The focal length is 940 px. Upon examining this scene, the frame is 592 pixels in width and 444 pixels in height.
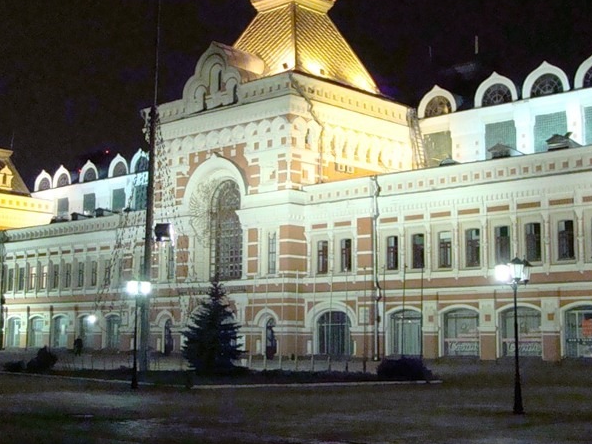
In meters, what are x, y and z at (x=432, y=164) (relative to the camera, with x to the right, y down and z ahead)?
(8.17, -3.44, 55.90)

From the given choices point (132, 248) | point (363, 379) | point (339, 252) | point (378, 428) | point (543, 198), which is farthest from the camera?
point (132, 248)

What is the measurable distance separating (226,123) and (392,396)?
105 feet

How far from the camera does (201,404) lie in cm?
2092

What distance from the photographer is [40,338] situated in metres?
70.0

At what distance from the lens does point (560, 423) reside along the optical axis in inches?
679

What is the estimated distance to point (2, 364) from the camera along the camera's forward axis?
42.3 meters

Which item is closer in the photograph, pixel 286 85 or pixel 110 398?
pixel 110 398

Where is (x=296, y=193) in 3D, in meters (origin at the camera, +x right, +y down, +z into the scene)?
(0.03, -1.53, 50.23)

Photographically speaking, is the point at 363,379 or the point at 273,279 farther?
the point at 273,279

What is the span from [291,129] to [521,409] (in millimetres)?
32321

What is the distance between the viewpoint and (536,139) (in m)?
51.1

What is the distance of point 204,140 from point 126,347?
14344mm

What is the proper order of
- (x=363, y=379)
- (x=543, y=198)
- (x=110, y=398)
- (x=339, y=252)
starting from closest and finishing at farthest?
(x=110, y=398) → (x=363, y=379) → (x=543, y=198) → (x=339, y=252)

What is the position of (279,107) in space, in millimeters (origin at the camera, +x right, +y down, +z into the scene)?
(-886, -6152, 50162)

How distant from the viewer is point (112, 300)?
61.5 metres

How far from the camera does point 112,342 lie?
62.6 meters

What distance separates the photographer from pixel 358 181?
4878cm

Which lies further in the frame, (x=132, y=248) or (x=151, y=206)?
(x=132, y=248)

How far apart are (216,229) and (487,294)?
57.4ft

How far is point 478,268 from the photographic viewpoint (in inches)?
1741

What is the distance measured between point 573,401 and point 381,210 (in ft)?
86.6

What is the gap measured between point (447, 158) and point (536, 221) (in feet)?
38.2
